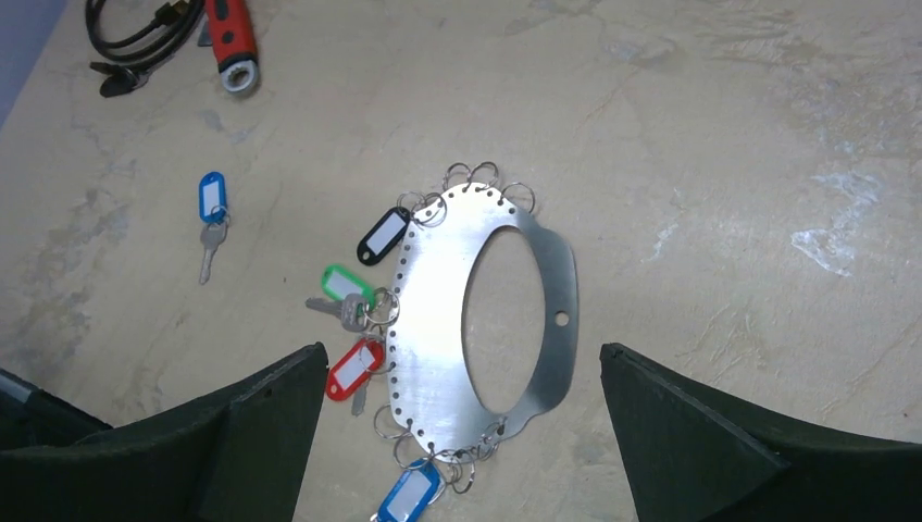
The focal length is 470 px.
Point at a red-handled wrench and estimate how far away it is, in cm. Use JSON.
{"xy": [241, 64], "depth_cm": 40.4}
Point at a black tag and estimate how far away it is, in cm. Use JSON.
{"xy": [385, 234], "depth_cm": 32.7}
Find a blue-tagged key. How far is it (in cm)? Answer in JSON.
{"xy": [411, 495], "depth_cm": 27.7}
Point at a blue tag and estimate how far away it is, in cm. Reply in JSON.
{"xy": [212, 196], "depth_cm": 38.0}
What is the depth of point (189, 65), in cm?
43.9
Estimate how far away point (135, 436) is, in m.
0.076
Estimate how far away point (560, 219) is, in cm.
29.7
